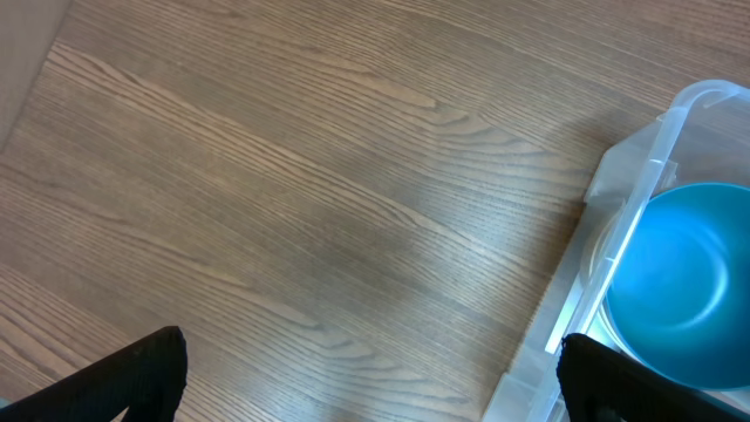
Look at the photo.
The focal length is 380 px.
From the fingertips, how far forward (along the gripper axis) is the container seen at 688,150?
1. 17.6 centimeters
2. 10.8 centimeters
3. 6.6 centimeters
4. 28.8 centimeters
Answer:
4
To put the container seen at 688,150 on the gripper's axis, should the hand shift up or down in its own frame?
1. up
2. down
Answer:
2
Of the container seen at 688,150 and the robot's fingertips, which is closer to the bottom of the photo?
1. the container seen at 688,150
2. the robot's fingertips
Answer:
2
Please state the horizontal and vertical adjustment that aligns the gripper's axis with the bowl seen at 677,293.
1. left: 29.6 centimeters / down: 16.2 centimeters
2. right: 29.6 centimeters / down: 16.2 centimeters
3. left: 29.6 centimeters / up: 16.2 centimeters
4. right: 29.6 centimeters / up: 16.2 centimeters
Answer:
2
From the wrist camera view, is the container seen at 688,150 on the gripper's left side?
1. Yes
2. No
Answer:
2
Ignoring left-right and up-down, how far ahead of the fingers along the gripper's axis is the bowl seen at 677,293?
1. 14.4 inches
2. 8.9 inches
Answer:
2
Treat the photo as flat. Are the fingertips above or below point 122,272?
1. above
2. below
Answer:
2
